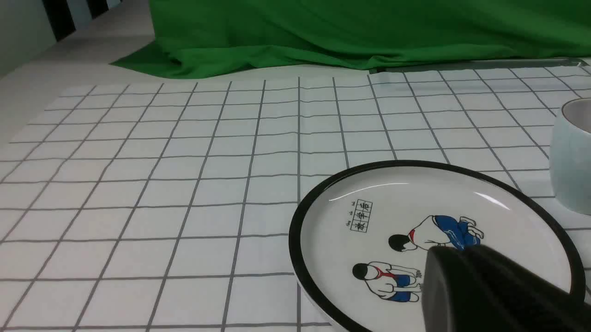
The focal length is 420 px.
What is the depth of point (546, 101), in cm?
49.6
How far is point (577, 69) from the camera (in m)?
0.568
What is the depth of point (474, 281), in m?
0.095
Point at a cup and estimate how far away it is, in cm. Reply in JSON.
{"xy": [572, 156], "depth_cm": 31.1}
